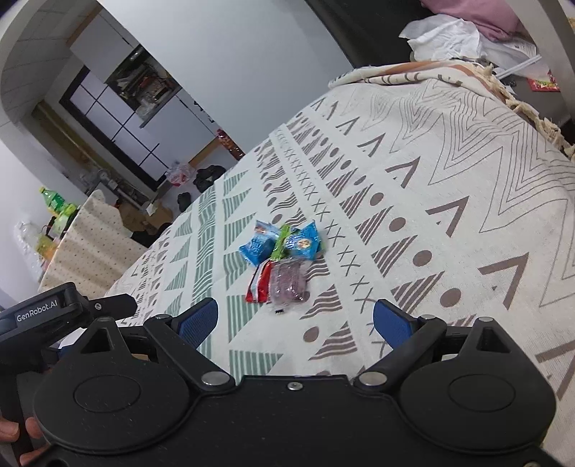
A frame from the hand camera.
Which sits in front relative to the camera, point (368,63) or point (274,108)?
point (368,63)
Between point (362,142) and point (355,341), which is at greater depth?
point (362,142)
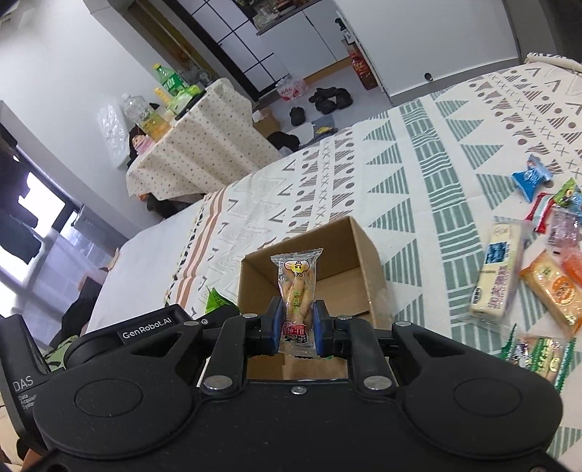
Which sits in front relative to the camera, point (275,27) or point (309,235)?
point (309,235)
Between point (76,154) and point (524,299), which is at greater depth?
point (76,154)
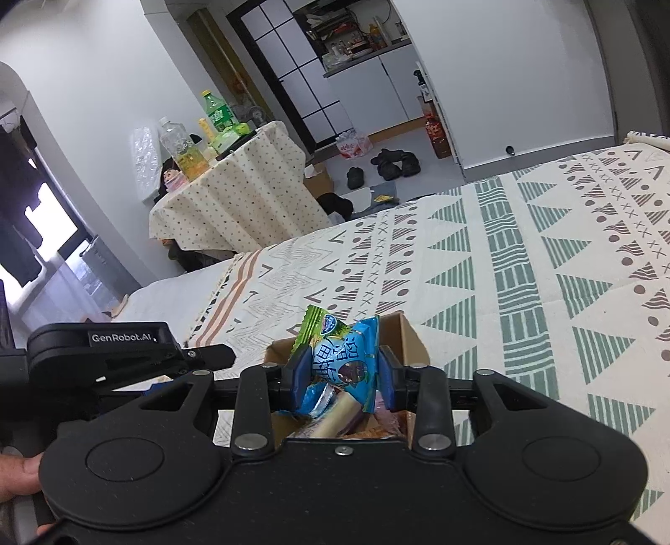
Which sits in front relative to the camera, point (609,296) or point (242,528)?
point (242,528)
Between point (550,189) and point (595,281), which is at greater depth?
point (550,189)
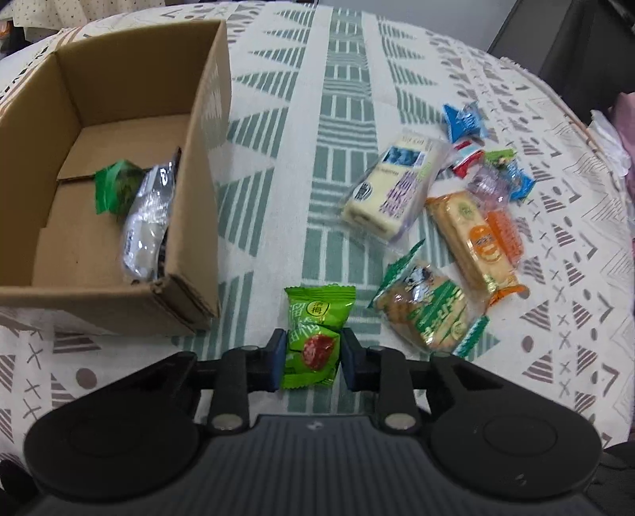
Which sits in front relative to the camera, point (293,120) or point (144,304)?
point (144,304)
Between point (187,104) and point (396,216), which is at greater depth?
point (187,104)
